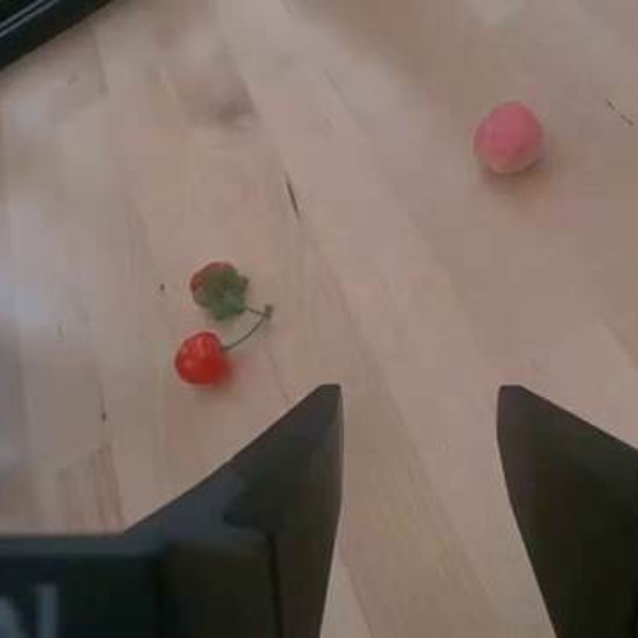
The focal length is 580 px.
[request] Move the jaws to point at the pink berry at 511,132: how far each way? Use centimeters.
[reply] 4.9 to the right, 4.5 up
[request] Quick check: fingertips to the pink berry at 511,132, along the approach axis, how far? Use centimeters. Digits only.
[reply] 18.3
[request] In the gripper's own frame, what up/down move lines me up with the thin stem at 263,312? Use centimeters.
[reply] 4.4 down
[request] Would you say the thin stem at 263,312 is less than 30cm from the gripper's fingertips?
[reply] Yes
